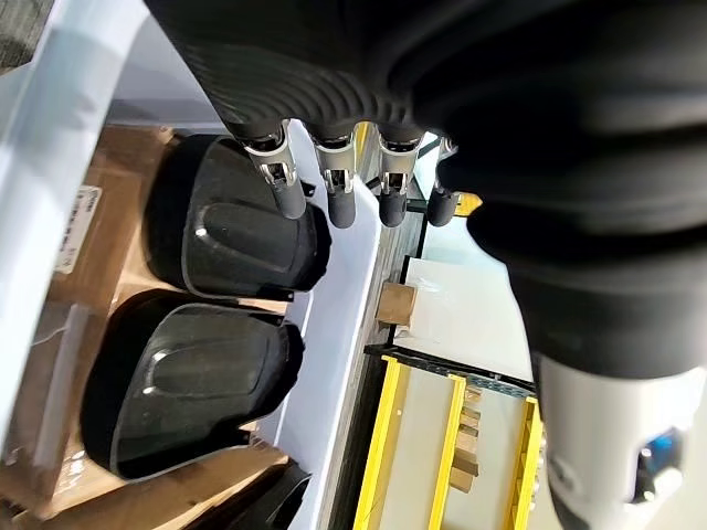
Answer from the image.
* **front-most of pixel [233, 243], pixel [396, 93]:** Pixel [396, 93]
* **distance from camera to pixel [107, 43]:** 16 cm
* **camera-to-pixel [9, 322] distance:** 15 cm
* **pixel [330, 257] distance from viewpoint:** 52 cm
